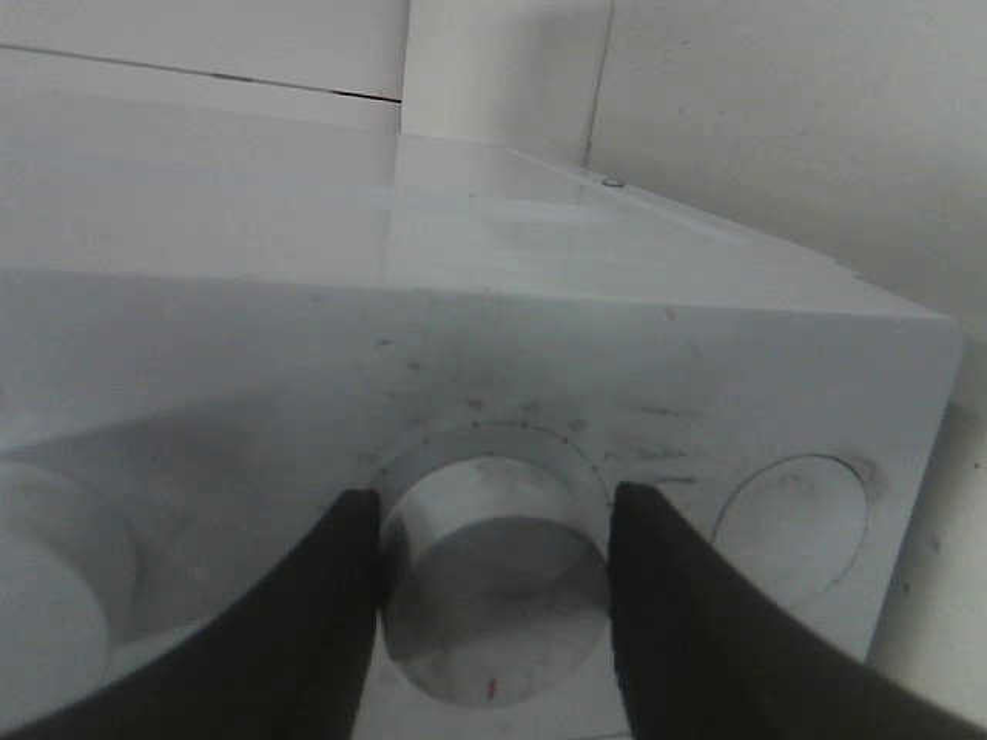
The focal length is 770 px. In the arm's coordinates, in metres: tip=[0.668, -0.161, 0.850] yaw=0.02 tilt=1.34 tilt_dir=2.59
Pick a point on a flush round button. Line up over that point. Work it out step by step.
Flush round button: at (790, 531)
Where the gripper would land: (493, 540)
Offset right in the picture ≈ -0.015 m (measured in the arm's xy plane; from this camera angle, the point appears right of the landing spot)
Offset up in the picture ≈ 0.000 m
Picture right, in the arm's axes = (cos(yaw), sin(yaw)) = (cos(0.02), sin(0.02)) = (1.000, 0.020)
Picture up, in the arm's axes = (-sin(yaw), cos(yaw)) = (-0.020, 1.000)
Move = offset right × picture right + offset up × picture up = -0.015 × (1.000, 0.020) + 0.000 × (-0.020, 1.000) = (-0.015, 0.000) m
Goal = tip + move = (0.668, -0.161) + (-0.015, 0.000) = (0.653, -0.161) m
Length of the move = √((-0.015)² + 0.000²) = 0.015 m
Already lined up (within 0.02 m)? 0.015 < 0.02, so yes
